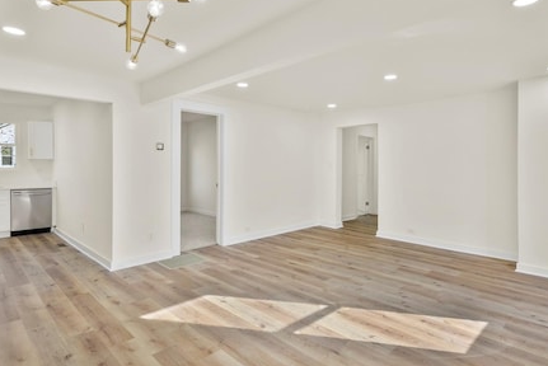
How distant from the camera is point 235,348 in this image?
242 cm

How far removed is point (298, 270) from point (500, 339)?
2.19m

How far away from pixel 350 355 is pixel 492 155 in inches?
150

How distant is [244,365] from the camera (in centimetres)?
222

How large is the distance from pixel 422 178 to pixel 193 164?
596 cm

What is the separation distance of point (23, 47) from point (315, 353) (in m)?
3.68

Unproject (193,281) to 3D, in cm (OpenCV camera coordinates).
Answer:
(-91, 112, 377)

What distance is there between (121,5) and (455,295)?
393 centimetres

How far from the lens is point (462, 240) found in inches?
194

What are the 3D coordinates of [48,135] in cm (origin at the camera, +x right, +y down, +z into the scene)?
(-431, -93, 627)

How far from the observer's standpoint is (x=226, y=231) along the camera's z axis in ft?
17.6

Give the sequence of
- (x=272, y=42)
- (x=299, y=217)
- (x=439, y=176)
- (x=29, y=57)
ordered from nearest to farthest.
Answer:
(x=272, y=42)
(x=29, y=57)
(x=439, y=176)
(x=299, y=217)

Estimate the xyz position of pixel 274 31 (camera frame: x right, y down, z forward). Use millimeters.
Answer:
(5, -1160, 2406)

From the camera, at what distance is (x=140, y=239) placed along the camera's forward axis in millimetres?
4401

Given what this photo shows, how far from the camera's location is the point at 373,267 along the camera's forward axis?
166 inches

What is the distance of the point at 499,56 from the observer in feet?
9.99

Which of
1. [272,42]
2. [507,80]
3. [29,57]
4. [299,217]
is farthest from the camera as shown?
[299,217]

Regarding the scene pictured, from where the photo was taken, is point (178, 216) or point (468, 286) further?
point (178, 216)

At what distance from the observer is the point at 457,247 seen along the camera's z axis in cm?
496

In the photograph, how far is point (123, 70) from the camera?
3.72 m

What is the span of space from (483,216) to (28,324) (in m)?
5.51

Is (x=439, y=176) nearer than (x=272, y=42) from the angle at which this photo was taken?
No
